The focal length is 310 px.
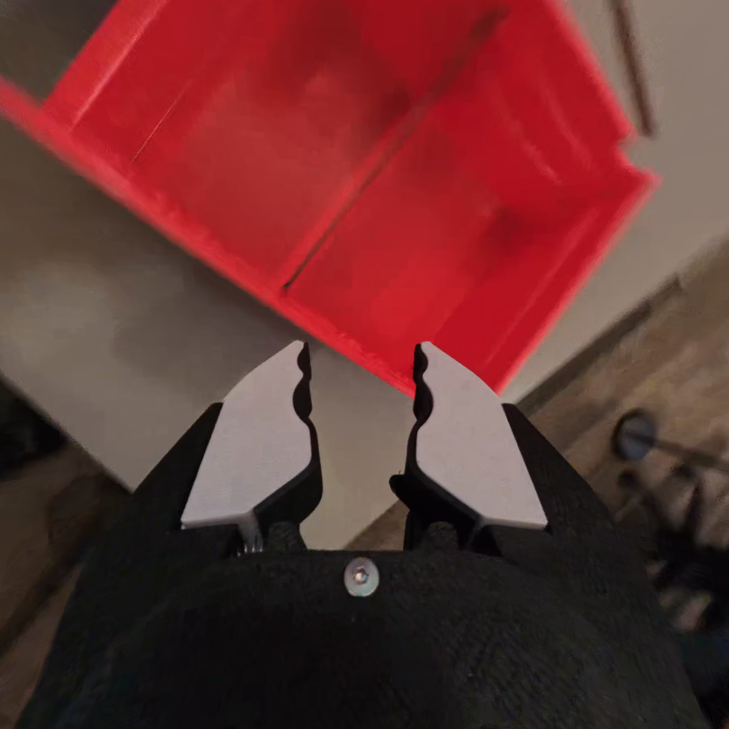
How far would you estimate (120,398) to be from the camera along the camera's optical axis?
230 millimetres

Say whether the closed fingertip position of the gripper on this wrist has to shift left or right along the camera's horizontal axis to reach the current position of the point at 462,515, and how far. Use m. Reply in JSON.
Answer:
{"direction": "right", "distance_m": 0.021}

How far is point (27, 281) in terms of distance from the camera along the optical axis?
0.20 meters

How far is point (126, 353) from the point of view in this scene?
0.23 meters

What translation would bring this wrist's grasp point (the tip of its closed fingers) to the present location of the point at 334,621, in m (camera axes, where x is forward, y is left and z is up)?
(-0.100, 0.004, -0.046)

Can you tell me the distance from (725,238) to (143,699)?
220.0 cm

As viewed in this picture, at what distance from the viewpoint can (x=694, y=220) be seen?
1.156 feet

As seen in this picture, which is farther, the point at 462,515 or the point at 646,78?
the point at 646,78

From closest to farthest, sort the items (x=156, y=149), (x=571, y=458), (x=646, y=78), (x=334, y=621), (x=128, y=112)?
(x=334, y=621)
(x=128, y=112)
(x=156, y=149)
(x=646, y=78)
(x=571, y=458)

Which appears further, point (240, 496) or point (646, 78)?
point (646, 78)

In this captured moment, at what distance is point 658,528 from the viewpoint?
1.55 metres

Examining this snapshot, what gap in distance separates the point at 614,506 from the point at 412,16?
193.8cm

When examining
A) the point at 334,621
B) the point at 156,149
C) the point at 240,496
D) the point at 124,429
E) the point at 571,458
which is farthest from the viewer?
the point at 571,458

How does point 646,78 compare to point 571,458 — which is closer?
point 646,78

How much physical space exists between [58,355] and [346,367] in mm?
208

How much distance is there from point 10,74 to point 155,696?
0.32 m

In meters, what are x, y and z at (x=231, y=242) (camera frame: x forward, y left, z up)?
(0.230, 0.100, 0.092)

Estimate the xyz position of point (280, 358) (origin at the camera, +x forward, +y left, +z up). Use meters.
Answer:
(0.113, 0.031, 0.002)

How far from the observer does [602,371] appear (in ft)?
4.29

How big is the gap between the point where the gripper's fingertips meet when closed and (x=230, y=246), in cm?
15.5

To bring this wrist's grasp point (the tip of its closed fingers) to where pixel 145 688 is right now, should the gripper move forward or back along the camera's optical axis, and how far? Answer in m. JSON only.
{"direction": "back", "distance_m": 0.105}

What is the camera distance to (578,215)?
236 millimetres

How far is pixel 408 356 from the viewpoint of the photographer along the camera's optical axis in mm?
285

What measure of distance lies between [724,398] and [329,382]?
2255mm

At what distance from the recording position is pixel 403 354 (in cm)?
28.4

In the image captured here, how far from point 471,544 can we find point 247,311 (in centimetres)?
22.8

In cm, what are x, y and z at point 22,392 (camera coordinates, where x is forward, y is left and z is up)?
(21.3, 23.8, -1.9)
